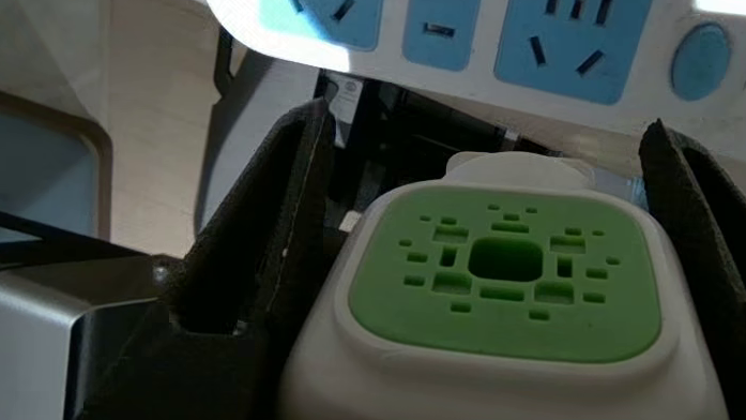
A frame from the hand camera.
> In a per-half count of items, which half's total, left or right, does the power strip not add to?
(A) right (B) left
B
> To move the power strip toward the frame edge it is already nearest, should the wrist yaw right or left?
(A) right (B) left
B
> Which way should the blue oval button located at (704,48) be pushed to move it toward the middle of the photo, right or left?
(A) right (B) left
B
